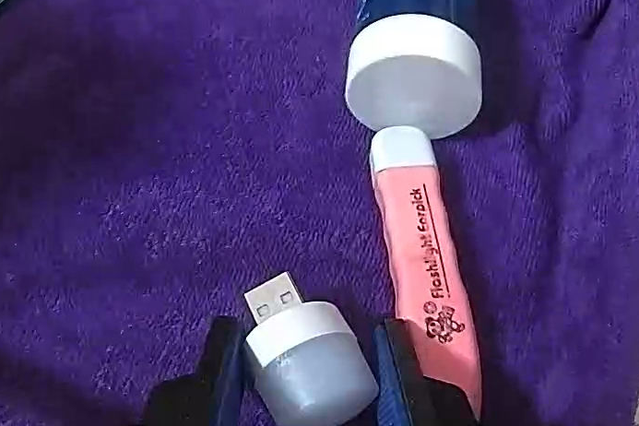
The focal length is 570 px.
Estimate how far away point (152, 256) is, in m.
0.147
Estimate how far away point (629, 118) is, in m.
0.122
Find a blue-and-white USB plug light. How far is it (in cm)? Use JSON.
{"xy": [310, 375], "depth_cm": 10.6}
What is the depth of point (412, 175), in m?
0.139
